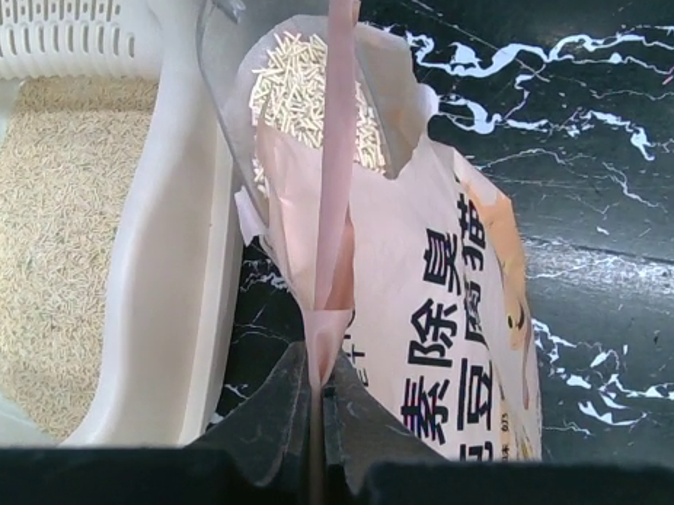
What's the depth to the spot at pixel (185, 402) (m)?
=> It's 0.342 m away.
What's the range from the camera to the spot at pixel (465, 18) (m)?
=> Approximately 0.412 m.
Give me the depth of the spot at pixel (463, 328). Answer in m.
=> That's 0.200 m.
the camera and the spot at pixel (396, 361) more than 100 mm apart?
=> yes
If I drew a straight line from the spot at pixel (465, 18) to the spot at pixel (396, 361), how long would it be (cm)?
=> I get 31.6 cm.
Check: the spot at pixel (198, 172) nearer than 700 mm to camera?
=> yes
